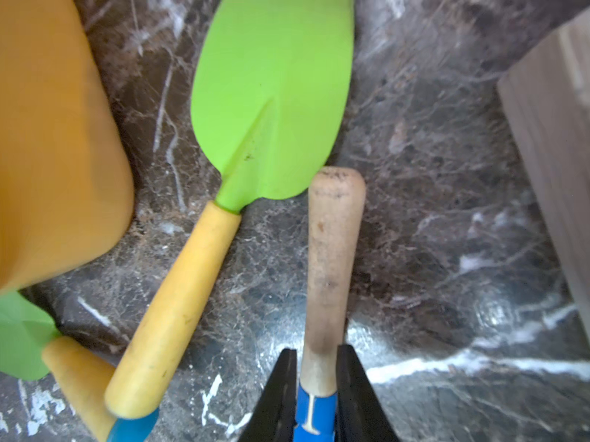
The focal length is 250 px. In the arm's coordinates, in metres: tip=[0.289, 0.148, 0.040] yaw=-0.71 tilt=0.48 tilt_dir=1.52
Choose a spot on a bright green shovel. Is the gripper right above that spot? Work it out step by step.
Bright green shovel: at (274, 71)
Where the gripper would land: (315, 358)
Gap right in the image ≈ -0.023 m
Gap up in the image ≈ 0.110 m
Image right, in the arm's axes = (cos(yaw), sin(yaw)) = (cos(-0.71), sin(-0.71)) = (0.758, -0.652)
Image up, in the arm's axes = (-sin(yaw), cos(yaw)) = (0.652, 0.758)
Move = gap right × image right + gap up × image up = -0.023 × (0.758, -0.652) + 0.110 × (0.652, 0.758) = (0.054, 0.098) m
Target = tip + move = (0.289, 0.148) + (0.054, 0.098) = (0.343, 0.246) m
Distance to move = √(0.054² + 0.098²) = 0.112 m
Lined up (within 0.02 m)? 0.112 ≥ 0.02, so no
